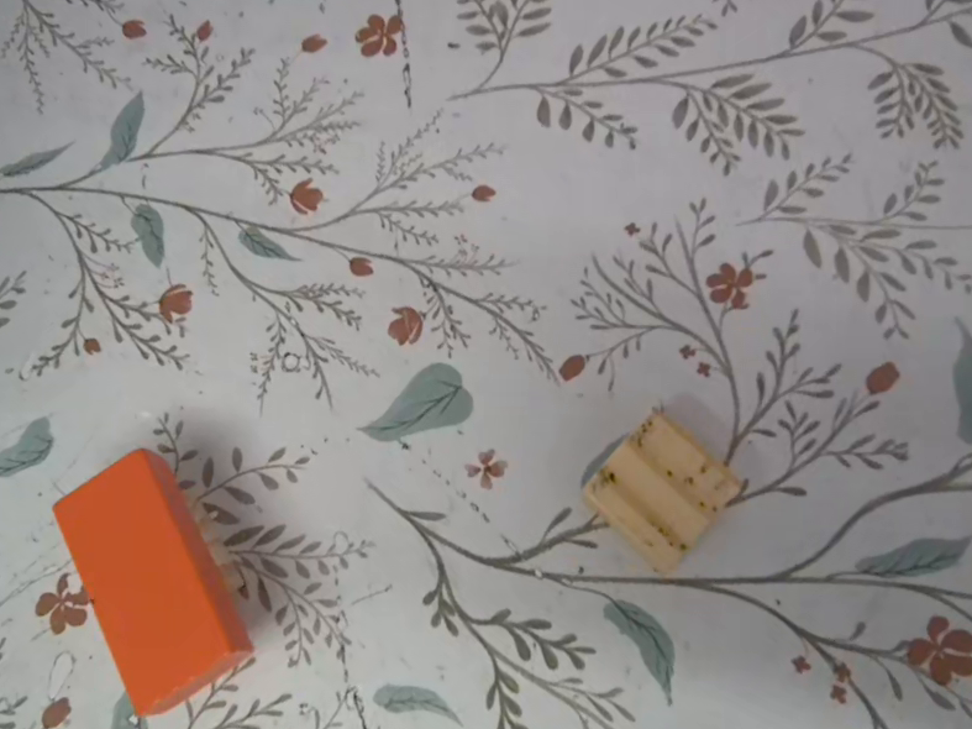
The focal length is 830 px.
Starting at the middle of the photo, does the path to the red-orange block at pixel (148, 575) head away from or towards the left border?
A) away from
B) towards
B

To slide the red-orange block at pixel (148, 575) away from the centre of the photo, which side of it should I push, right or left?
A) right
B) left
A

